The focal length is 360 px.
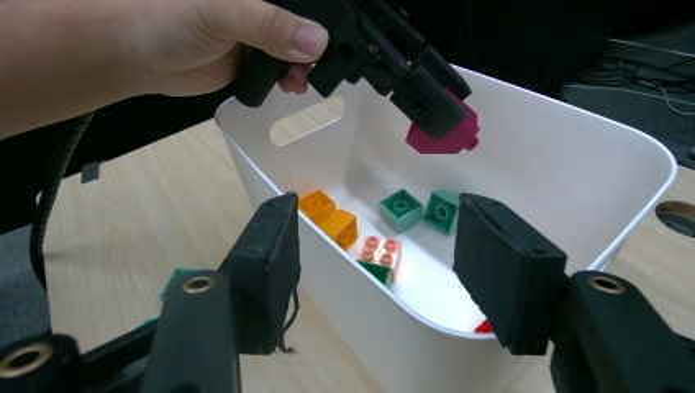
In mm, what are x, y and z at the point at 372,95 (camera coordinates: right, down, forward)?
(26, -100, 358)

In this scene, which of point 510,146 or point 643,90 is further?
point 643,90

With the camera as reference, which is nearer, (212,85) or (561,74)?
(212,85)

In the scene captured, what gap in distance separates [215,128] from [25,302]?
1053 millimetres

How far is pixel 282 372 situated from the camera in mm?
266

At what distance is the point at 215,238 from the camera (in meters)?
0.375

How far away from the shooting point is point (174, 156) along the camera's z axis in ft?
1.636

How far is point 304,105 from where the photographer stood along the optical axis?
1.065 ft

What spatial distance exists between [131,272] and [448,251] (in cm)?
30.8

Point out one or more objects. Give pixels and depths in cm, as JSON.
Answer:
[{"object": "peach brick", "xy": [381, 249], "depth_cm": 31.1}]

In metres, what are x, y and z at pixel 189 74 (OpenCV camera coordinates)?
(-0.095, -0.073, 0.215)

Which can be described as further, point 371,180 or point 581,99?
point 581,99

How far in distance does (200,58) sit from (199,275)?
6.45 inches

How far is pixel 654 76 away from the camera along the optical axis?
1.758 m

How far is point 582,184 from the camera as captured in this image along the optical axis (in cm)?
23.7

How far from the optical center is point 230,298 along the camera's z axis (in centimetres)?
6.3

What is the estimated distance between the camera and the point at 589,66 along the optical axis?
1830 mm

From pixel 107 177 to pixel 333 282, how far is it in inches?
16.73
